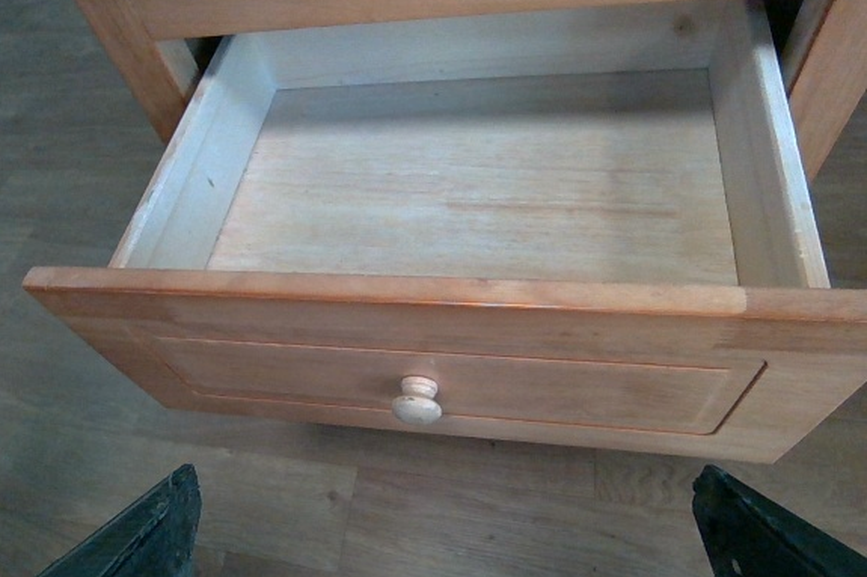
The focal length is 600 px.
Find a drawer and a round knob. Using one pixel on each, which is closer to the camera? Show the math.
Drawer: at (543, 214), depth ~ 38.8 cm
Round knob: at (416, 407), depth ~ 29.0 cm
Comparison: 29.0 < 38.8
Closer to the camera: round knob
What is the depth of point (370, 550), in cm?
59.5
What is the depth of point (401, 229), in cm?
40.3
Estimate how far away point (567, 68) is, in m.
0.440
